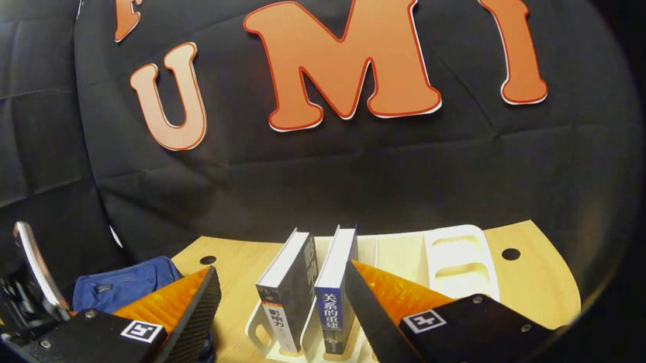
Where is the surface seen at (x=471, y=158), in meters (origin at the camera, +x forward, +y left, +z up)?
(0.484, -0.337, 0.046)

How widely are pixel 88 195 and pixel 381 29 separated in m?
1.124

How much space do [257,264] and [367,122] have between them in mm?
509

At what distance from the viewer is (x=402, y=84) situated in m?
0.426

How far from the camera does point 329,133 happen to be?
516mm

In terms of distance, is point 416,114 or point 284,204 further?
point 284,204

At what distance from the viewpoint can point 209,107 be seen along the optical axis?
0.543m

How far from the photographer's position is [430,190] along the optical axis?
1.774 ft

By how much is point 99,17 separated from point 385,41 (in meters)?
1.059

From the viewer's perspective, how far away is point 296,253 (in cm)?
34.1

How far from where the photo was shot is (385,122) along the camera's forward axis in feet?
1.573

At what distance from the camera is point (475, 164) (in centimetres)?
48.8

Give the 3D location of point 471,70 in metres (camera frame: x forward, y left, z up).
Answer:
(0.396, -0.319, 0.234)

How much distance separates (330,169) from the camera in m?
0.563

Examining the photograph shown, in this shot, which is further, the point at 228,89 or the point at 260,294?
the point at 228,89

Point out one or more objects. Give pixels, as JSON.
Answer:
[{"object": "bookshelf", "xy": [456, 259]}]

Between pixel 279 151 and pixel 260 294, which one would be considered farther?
pixel 279 151

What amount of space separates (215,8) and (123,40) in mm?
407
